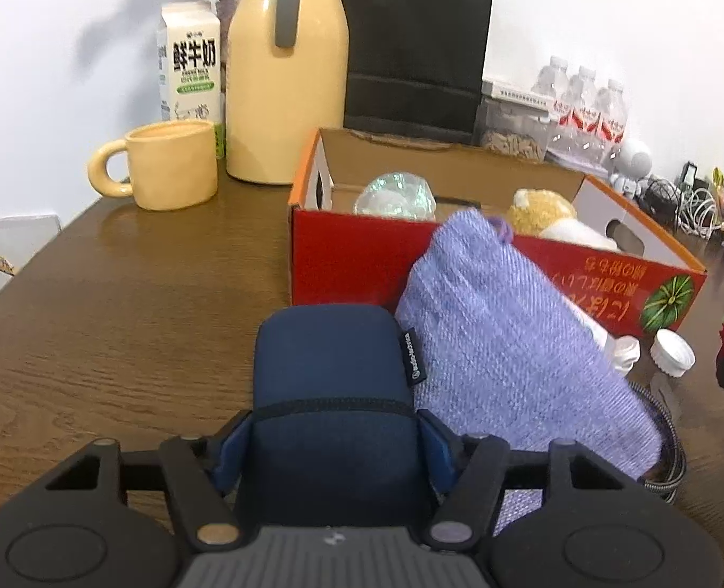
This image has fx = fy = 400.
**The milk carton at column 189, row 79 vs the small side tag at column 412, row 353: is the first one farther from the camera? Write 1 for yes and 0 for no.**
1

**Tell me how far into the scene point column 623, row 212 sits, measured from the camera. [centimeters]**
35.0 cm

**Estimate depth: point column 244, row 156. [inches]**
16.3 in

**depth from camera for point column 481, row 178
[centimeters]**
42.3 cm

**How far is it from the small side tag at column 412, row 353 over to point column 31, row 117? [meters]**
0.899 m

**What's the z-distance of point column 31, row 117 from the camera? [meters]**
0.554 m

